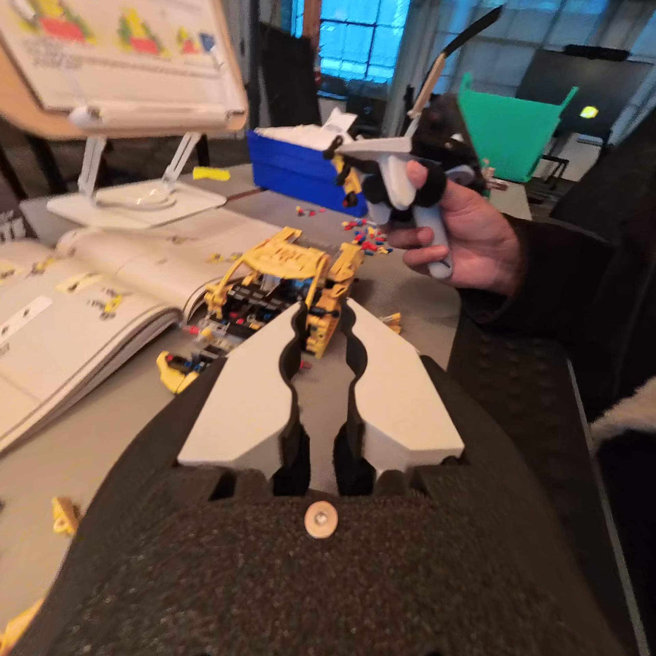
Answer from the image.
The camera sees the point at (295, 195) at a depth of 599mm.
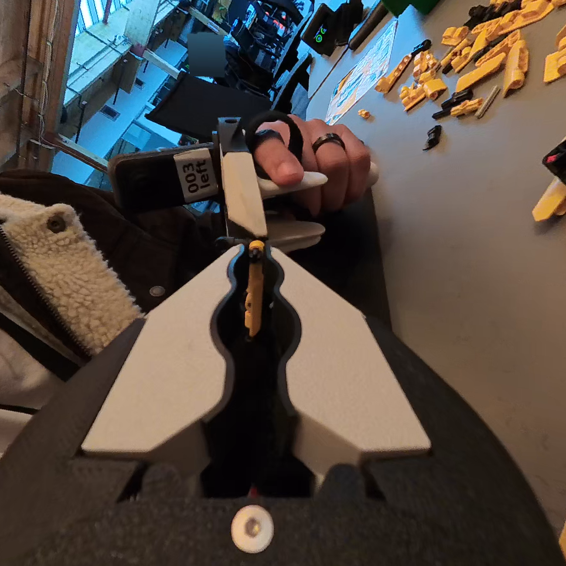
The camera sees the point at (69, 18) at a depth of 4288mm.
